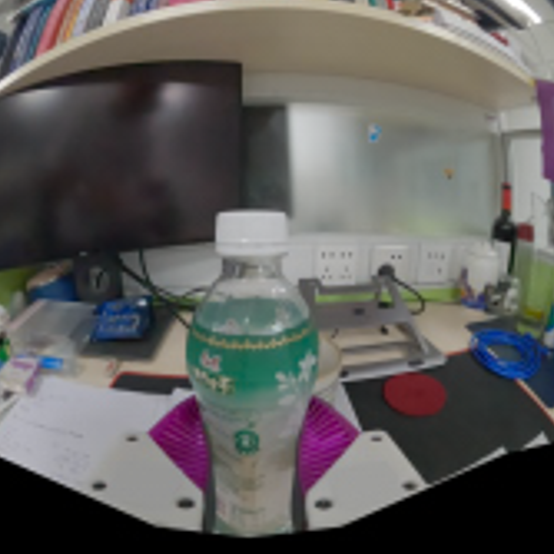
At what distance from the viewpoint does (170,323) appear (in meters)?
0.502

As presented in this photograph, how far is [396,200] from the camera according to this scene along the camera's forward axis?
21.73 inches

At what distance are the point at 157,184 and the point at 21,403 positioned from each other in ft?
1.285

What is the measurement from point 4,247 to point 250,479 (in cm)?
52.7

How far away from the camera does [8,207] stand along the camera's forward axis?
31.4 cm

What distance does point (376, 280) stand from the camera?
50.9 cm

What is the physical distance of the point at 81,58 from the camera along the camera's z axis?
0.250 metres

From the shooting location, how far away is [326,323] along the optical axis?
1.380 ft

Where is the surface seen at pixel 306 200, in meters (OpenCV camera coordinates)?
(0.059, -0.147, 0.546)

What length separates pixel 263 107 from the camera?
48.1 cm

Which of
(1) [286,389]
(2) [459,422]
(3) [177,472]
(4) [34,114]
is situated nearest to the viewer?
(3) [177,472]

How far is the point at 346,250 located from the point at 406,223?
157 mm

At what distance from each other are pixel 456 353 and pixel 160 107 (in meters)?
0.607

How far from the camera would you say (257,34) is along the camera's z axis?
0.969ft

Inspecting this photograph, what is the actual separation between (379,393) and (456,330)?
252 millimetres

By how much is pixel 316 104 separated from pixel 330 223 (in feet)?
0.785

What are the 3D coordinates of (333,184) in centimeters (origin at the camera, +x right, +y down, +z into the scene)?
(11.2, -17.9, 53.8)

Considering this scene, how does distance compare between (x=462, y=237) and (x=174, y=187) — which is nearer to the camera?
(x=174, y=187)

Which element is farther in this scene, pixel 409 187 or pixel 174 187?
pixel 409 187

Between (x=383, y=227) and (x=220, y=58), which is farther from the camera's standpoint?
(x=383, y=227)

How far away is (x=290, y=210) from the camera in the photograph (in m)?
0.551

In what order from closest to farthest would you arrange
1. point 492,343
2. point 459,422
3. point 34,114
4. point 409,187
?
point 459,422
point 34,114
point 492,343
point 409,187

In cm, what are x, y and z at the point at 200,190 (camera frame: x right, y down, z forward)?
(-12.0, -13.9, 44.0)
